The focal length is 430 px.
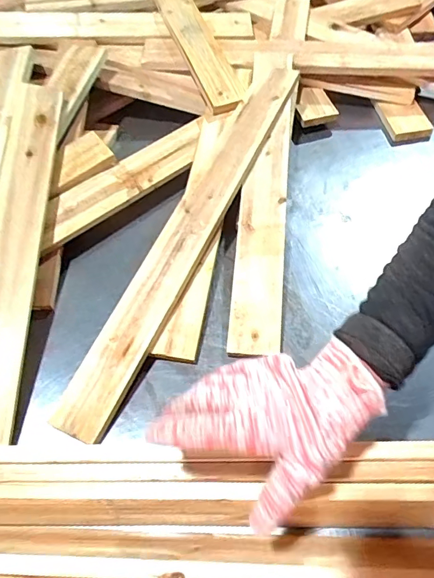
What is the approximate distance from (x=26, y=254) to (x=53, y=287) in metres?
0.056

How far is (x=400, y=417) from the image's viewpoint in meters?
0.439

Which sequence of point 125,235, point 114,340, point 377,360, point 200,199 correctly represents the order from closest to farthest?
point 377,360 → point 114,340 → point 200,199 → point 125,235

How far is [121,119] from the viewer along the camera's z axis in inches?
30.39

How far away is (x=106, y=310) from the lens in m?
0.542

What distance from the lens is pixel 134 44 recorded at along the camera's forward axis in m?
0.748

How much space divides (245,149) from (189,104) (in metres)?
0.201

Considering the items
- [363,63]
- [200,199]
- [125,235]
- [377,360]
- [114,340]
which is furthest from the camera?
[363,63]

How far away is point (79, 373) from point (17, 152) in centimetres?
30.1

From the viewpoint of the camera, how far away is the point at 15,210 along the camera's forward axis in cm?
52.5

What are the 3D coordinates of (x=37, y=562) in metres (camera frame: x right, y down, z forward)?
(-0.142, 0.216, 0.337)

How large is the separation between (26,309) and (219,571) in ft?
1.164

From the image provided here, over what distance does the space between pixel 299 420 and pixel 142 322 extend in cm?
24.2

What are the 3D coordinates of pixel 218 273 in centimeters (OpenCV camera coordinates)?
(0.2, -2.1, 55.7)

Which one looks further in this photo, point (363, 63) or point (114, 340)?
point (363, 63)

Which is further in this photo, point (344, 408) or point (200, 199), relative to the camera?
point (200, 199)

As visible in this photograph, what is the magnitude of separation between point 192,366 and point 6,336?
222 millimetres

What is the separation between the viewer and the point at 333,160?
682mm

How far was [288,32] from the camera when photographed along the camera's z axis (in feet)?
2.428

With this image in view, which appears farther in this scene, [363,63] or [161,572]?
[363,63]

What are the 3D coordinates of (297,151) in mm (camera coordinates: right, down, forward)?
(129, -220, 680)

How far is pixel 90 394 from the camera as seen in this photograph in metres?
0.456

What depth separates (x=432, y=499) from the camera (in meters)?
0.340
